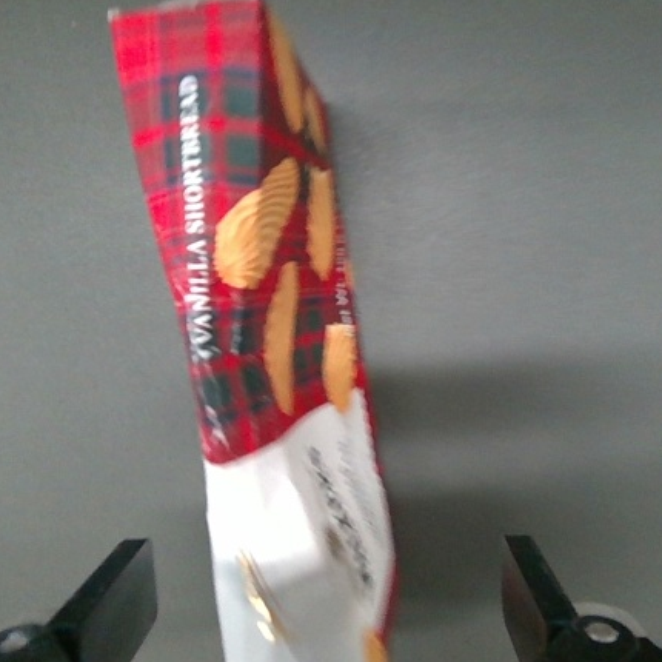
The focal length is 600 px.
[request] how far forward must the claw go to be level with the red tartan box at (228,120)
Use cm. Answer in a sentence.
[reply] Moving straight along its axis, the tool tip reaches the level of the red tartan box at (228,120) after 0.6 centimetres.
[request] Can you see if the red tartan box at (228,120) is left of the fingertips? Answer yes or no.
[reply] Yes.
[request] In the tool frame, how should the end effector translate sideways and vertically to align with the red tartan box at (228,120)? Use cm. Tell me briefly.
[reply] Move 2.3 centimetres left and 11.1 centimetres up.
